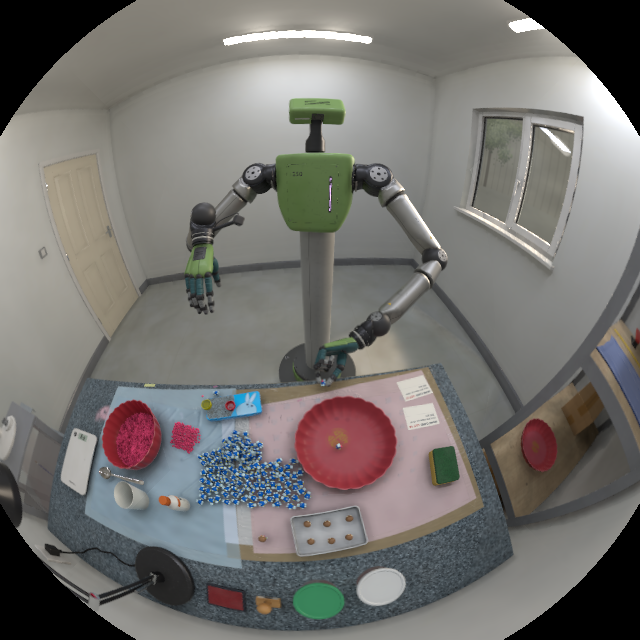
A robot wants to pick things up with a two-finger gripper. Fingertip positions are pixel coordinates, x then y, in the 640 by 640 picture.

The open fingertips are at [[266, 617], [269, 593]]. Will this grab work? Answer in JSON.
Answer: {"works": true}

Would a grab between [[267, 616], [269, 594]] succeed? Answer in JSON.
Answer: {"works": true}

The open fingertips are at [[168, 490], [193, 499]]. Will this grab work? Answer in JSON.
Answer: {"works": false, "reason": "slips"}

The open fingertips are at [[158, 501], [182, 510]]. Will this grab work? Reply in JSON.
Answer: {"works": true}

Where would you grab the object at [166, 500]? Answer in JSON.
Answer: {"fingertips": [[171, 512], [172, 492]]}

